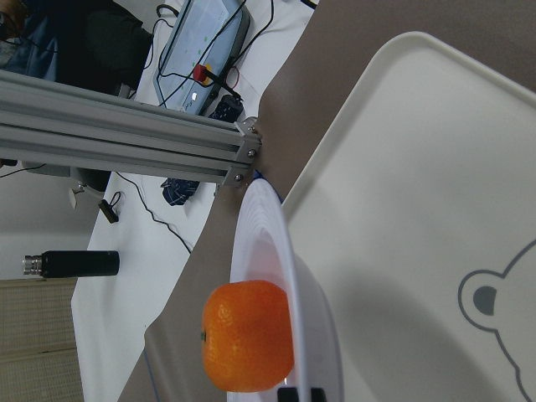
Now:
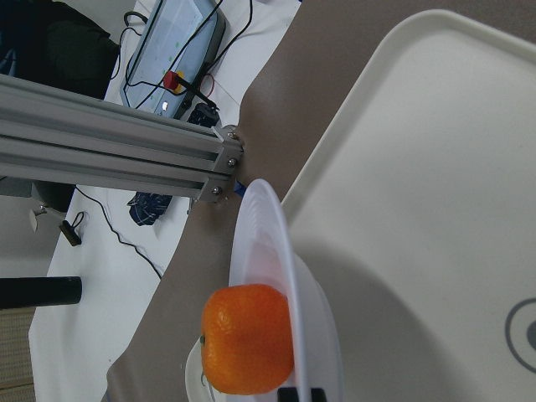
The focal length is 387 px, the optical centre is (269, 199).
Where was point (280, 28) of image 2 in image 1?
[300, 27]
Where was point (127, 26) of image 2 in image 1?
[159, 17]
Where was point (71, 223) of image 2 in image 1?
[109, 201]
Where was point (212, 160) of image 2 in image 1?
[234, 151]
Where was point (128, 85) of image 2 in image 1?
[161, 75]
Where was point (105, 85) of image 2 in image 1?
[139, 73]
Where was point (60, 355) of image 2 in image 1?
[100, 321]
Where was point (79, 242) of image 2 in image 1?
[117, 219]
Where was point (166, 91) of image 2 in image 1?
[195, 83]
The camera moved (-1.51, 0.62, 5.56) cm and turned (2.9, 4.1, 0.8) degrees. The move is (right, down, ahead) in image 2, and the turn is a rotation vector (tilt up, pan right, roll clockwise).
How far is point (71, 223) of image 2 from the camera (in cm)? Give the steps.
Same point in image 1: (109, 201)
Lens distortion: small
Corrected for the turn = (109, 201) rotated by (-2.9, -4.1, -0.8) degrees = (75, 224)
Shift in x = 75 − 71 = 4 px, too small to triangulate
Depth by eye ≈ 109.9 cm
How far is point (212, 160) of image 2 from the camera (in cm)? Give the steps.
Same point in image 1: (234, 151)
Lens distortion: small
Corrected for the turn = (234, 151) rotated by (-2.9, -4.1, -0.8) degrees = (206, 171)
Shift in y = 171 − 160 = 11 px
Pixels from centre = 171 − 199 = -28 px
Depth = (focal length × move down − pixels from centre × move ahead) / shift = (387 × 0.62 − (-28) × 5.56) / 11 = (239.94 − (-155.68)) / 11 = 395.62 / 11 = 36.0 cm
